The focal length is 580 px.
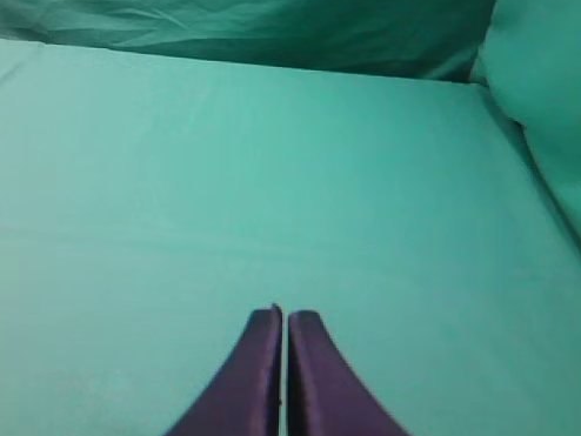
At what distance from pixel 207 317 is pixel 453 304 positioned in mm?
156

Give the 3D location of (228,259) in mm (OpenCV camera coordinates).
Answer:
(-43, 28, 400)

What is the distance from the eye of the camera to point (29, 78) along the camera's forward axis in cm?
59.5

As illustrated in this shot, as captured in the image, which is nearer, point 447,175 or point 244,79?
point 447,175

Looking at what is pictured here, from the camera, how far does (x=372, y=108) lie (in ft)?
1.916

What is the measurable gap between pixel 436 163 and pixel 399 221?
0.095 m

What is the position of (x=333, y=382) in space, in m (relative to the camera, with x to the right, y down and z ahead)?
(0.006, 0.024, 0.087)

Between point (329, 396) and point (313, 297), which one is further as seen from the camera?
point (313, 297)

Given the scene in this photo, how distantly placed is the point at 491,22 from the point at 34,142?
48.6cm

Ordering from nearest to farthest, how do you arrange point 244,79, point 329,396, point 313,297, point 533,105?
point 329,396 → point 313,297 → point 533,105 → point 244,79

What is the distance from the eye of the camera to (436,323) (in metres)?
0.364

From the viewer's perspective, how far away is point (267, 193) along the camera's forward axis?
1.513 ft

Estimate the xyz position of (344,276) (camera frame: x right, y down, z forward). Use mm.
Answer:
(36, 39, 392)

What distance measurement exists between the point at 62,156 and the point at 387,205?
274 millimetres

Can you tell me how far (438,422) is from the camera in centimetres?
31.2

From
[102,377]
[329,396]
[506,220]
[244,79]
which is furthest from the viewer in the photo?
[244,79]

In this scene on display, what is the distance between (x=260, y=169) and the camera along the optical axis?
0.487 meters

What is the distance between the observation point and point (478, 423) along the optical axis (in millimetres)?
312

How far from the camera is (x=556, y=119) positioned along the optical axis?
0.466 meters

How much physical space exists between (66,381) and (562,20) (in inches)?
17.51

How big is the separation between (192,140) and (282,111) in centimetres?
10.3

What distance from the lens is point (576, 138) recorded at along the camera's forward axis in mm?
435

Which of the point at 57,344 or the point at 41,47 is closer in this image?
the point at 57,344
